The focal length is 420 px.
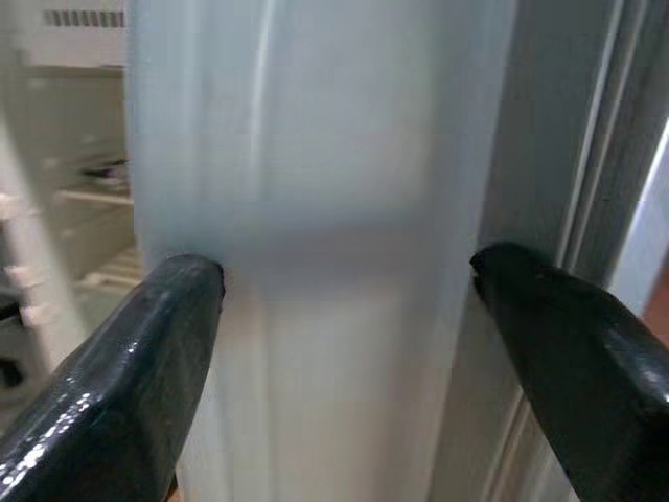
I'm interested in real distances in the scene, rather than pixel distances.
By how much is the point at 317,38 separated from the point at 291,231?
42 millimetres

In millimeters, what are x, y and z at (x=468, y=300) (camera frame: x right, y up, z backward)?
(33, -13, -104)

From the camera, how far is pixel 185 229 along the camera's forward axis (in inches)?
4.49

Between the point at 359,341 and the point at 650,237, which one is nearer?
the point at 650,237

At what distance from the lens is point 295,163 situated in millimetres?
94

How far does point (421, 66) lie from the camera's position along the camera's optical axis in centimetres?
8.9

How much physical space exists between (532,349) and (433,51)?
0.063 meters

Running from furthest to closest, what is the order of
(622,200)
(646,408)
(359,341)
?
(359,341) → (622,200) → (646,408)

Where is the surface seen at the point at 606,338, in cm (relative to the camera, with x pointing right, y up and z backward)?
(4.1, -1.4, -6.3)

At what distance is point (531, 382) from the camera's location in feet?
0.269

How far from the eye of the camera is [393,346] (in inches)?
4.50

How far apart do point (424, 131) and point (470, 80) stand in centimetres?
1.4

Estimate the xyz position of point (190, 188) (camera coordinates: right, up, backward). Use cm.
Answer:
(-3.3, 1.3, -9.8)

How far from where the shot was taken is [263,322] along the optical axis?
11.3 centimetres

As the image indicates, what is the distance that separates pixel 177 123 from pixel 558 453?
0.347ft

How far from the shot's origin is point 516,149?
3.58 inches

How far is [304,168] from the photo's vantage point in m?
0.095

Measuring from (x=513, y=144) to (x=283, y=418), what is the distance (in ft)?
0.336

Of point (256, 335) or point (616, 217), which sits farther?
point (256, 335)

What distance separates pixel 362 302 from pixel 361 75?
0.178 ft

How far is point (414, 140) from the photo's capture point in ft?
0.307

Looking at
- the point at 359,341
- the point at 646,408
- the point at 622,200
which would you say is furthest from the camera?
the point at 359,341
